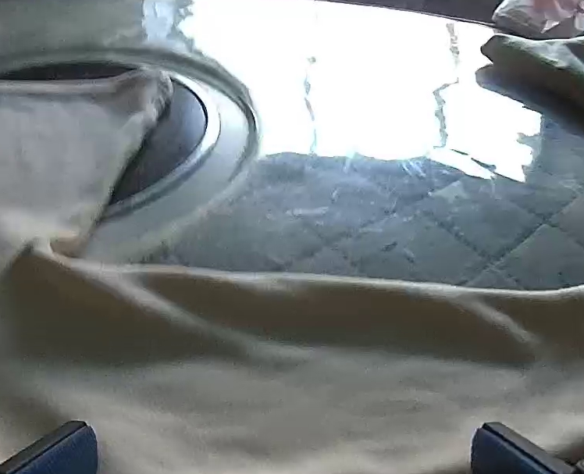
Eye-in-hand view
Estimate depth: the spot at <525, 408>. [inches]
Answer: 7.1 inches
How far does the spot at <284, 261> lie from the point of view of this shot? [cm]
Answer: 24.3 centimetres
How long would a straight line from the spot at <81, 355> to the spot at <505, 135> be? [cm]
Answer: 30.4 centimetres
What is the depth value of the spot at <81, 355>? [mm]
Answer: 184 millimetres
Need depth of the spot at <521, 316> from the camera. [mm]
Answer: 209 millimetres
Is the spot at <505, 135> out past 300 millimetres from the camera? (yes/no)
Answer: Yes
